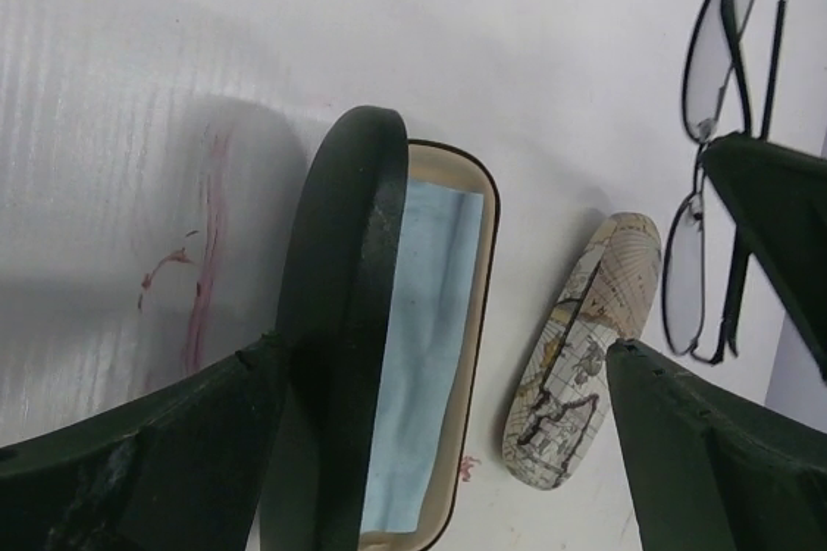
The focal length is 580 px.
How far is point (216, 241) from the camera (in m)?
0.173
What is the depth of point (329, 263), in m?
0.139
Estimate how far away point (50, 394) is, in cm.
14.8
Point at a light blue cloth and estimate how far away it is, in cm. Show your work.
Pixel: (442, 221)
Edges: (398, 533), (446, 188)
Span in pixels = √((446 − 398)² + (533 − 188)²) = 348 px
Real span ≈ 12.8 cm
Depth = focal length × real span / span in pixels = 580 × 12.8 / 348 = 21.3 cm
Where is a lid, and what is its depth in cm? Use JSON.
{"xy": [334, 309], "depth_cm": 13.6}
